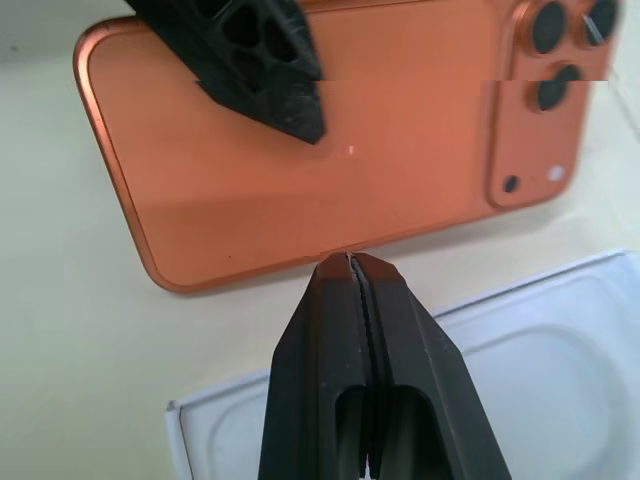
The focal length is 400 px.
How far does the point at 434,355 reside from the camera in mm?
64

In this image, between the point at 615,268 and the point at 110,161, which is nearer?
the point at 110,161

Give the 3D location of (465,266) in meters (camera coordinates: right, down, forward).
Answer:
(0.064, 0.011, 0.167)

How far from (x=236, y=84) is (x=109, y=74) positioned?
33 millimetres

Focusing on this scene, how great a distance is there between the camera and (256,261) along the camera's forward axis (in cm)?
12.9

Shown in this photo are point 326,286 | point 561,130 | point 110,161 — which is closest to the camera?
point 326,286

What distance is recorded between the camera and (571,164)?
15.9 cm

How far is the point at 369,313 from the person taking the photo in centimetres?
7.0

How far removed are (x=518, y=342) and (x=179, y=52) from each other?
0.157 meters

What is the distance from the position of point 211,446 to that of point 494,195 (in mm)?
135

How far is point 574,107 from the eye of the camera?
0.486ft

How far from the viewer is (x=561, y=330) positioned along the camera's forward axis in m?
0.165

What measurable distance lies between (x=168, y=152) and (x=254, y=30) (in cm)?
4.0

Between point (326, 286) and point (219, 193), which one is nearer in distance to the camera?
point (326, 286)

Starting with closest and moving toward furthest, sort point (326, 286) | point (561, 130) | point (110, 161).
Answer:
point (326, 286) < point (110, 161) < point (561, 130)

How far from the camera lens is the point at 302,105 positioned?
10.8cm

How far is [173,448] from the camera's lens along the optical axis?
12.1 centimetres

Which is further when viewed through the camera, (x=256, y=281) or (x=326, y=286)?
(x=256, y=281)

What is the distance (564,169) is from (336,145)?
10.1 centimetres

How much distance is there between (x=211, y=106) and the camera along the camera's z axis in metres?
0.108

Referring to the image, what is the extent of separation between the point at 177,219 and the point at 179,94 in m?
0.036

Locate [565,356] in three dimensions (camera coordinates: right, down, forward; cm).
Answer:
(10.4, 4.9, 16.2)

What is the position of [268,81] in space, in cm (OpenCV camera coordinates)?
(-1.2, -4.1, 10.1)
